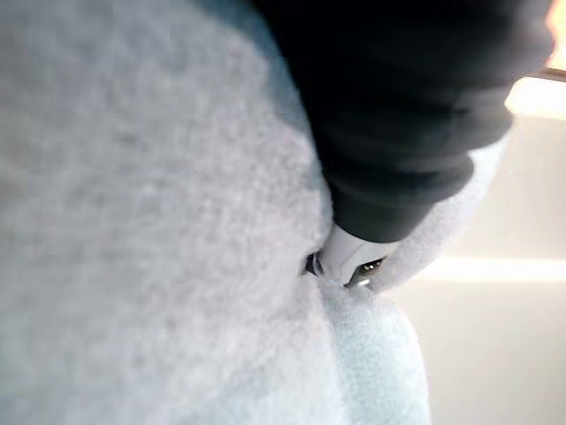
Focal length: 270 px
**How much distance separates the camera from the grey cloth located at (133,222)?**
0.050 m

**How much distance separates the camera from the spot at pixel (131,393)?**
0.051 m

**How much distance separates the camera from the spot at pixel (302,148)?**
0.067 m

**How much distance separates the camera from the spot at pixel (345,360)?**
0.096 m

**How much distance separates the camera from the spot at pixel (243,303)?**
0.069 m

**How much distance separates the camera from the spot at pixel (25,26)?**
0.040 m

